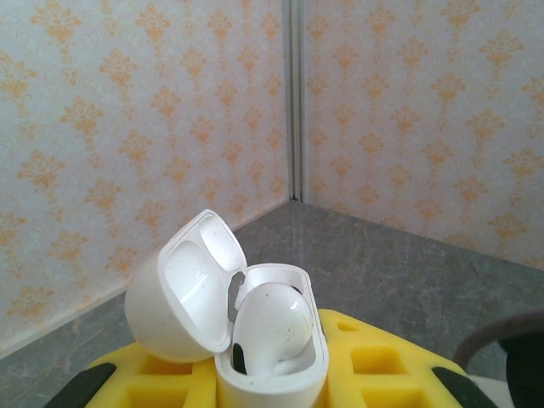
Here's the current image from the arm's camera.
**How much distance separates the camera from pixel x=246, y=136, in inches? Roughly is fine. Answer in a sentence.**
The photo places pixel x=246, y=136 at a depth of 30in.

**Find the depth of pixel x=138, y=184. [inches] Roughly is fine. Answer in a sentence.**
By my estimate, pixel x=138, y=184 is 23in from the camera.

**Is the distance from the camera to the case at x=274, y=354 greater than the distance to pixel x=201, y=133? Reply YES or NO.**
NO

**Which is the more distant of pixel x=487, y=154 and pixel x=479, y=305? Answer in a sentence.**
Of the pair pixel x=487, y=154 and pixel x=479, y=305, the one farther out is pixel x=487, y=154.

